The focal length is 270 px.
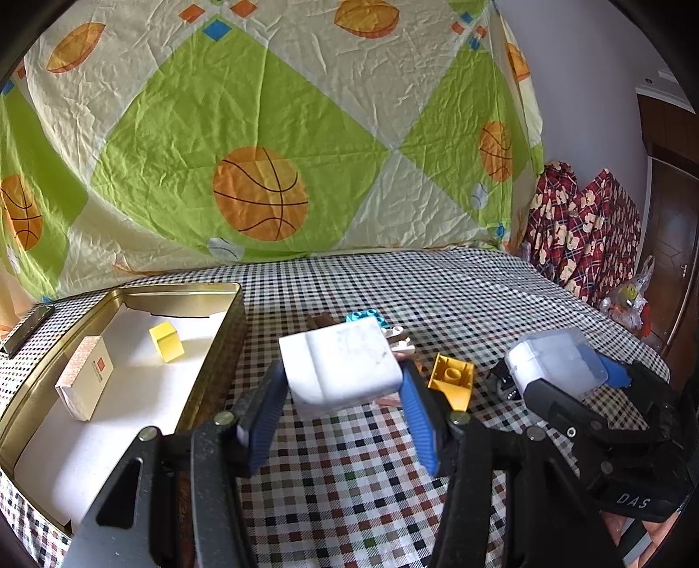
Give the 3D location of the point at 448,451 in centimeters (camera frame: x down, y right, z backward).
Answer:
(4.6, 3.2, -6.6)

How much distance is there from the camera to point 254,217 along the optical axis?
399 millimetres

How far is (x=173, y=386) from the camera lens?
197mm

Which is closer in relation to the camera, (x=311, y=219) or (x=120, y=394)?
(x=120, y=394)

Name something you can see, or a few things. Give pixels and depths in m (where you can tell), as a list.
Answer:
- white rectangular block (343, 367): 0.108 m
- turquoise studded brick (366, 313)
- checked tablecloth (350, 481): 0.143 m
- flat pale carton (85, 378)
- open gold tin (184, 293): 0.280 m
- yellow studded brick (452, 378): 0.177 m

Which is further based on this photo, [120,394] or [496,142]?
[496,142]

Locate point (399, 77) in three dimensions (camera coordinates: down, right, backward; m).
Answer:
(-0.413, 0.109, -0.363)

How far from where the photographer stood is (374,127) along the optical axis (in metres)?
0.398

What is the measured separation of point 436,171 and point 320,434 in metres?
0.514

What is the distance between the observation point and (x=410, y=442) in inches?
6.72

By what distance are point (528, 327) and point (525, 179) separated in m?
0.577

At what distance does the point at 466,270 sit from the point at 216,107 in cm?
52.3

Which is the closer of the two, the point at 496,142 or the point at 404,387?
the point at 404,387

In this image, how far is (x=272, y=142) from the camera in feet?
1.165

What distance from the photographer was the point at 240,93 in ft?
0.974

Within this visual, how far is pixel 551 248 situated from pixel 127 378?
0.972 meters

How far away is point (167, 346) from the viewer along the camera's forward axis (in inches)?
8.54

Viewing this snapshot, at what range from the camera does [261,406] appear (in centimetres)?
8.3
